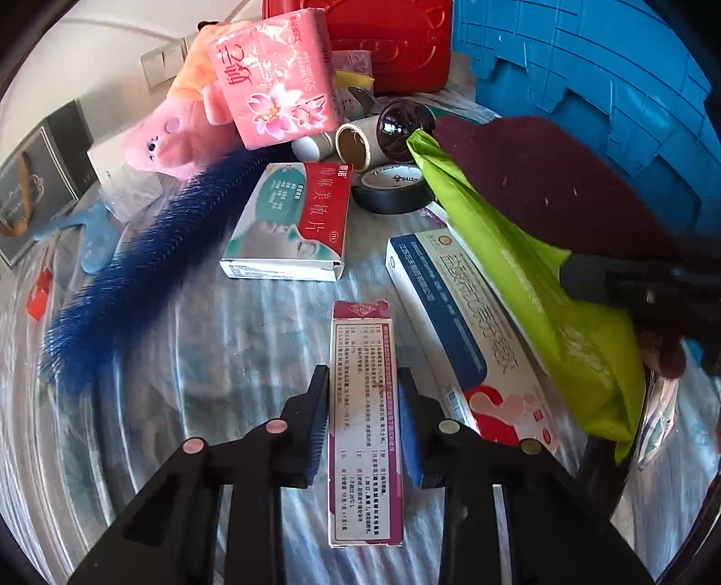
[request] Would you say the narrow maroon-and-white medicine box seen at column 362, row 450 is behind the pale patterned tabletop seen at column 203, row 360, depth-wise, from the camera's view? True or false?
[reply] False
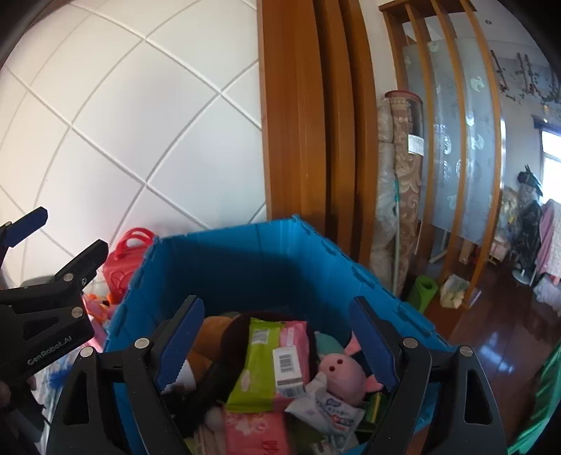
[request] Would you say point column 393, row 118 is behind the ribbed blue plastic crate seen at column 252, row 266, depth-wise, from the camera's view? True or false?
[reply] True
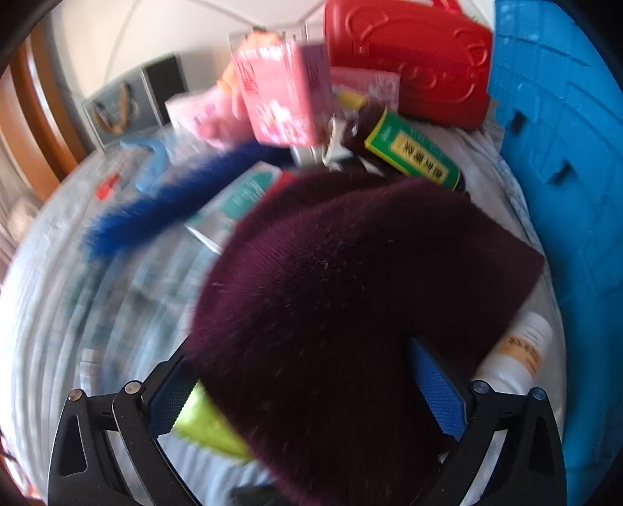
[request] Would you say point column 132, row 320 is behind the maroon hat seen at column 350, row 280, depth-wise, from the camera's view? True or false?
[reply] True
